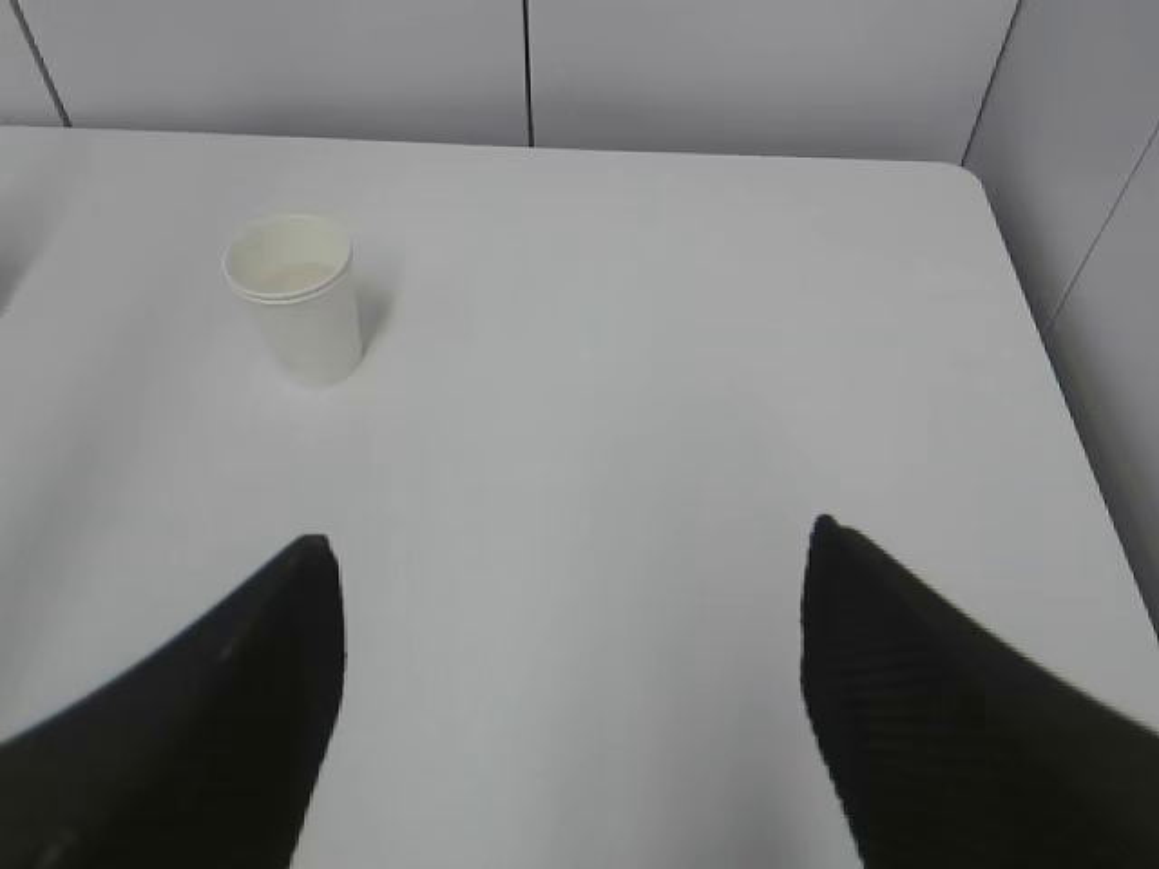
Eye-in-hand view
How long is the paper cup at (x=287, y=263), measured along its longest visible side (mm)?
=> Roughly 103 mm.
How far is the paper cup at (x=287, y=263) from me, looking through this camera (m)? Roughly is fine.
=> Its depth is about 0.56 m.
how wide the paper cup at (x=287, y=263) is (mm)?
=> It's about 61 mm across.
